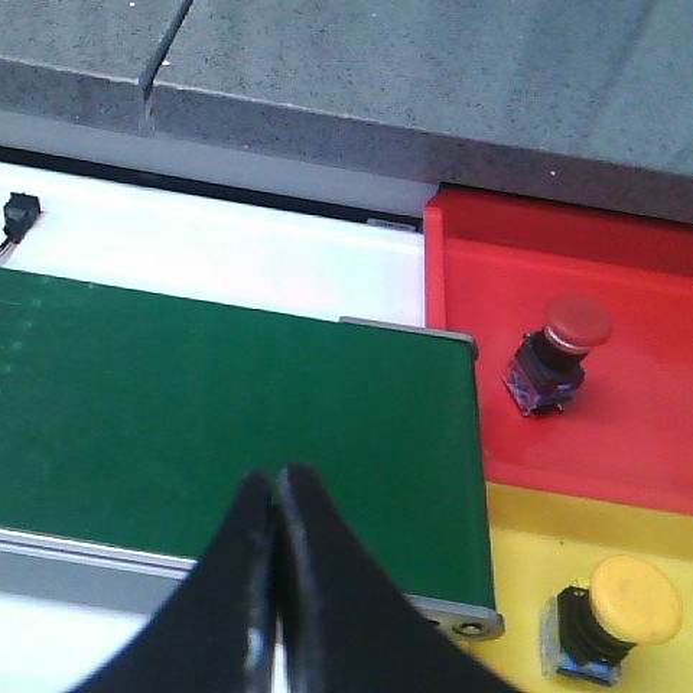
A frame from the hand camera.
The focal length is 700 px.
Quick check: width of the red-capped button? 34 millimetres
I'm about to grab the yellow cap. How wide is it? 36 millimetres
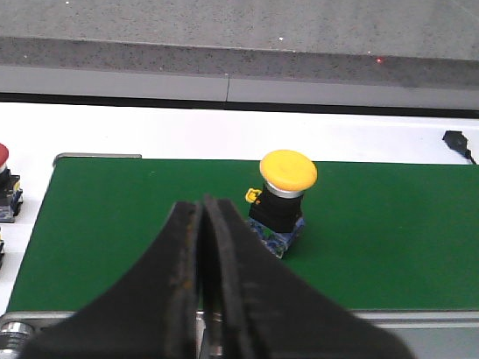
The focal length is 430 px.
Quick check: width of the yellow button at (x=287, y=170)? 39 millimetres
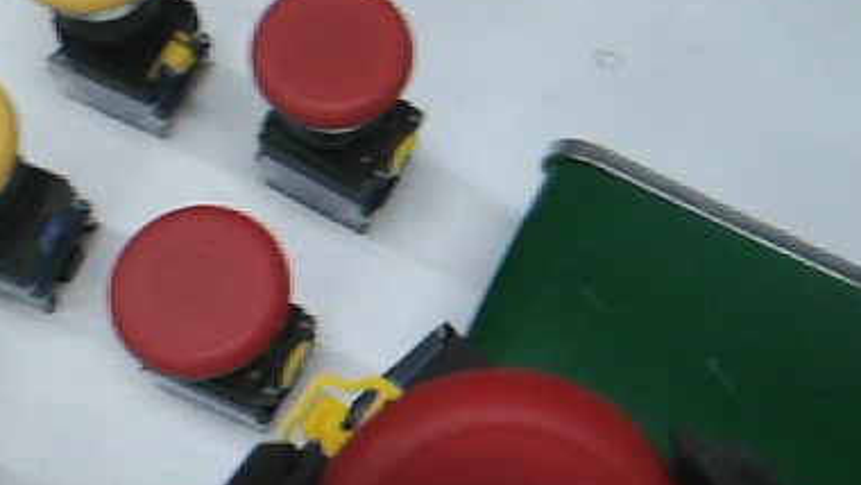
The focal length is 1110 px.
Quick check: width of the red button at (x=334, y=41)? 37 millimetres
